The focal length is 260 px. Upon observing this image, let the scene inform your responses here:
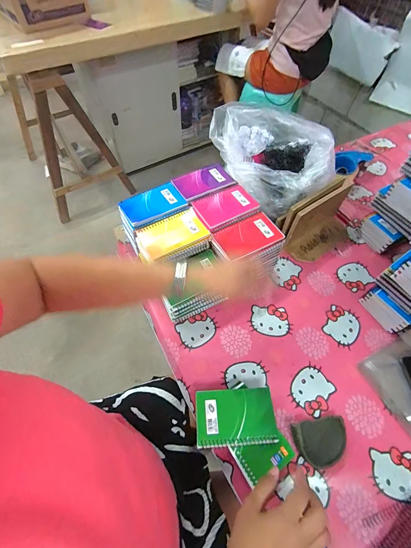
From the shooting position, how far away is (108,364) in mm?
1241

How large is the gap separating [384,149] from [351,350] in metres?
0.752

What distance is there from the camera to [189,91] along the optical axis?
177.1 centimetres

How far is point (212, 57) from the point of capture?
5.422 feet

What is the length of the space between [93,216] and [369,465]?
1.723m

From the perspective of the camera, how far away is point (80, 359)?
1.244 metres

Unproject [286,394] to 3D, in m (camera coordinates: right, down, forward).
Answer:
(0.153, 0.227, 0.490)

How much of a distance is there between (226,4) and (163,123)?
677mm

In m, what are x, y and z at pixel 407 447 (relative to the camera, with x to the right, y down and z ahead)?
(0.346, 0.296, 0.446)

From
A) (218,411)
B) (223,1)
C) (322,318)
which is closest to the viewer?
(218,411)

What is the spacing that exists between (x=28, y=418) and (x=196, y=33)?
163.4 centimetres

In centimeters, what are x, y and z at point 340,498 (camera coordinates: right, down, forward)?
(21.5, 35.8, 41.5)

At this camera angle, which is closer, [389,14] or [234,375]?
[234,375]

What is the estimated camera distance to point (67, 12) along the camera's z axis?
1075 mm

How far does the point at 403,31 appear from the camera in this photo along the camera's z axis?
1.291 meters

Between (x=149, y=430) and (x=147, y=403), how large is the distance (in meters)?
0.049

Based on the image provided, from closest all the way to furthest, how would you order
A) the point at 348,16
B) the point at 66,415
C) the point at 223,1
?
the point at 66,415 < the point at 223,1 < the point at 348,16

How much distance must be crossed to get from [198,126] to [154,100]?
0.490 metres

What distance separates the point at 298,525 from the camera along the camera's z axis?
12.17 inches

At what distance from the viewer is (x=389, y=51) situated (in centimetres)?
133.9

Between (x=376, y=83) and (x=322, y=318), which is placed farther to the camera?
(x=376, y=83)

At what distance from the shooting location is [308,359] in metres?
0.526

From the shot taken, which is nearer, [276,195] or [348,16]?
[276,195]
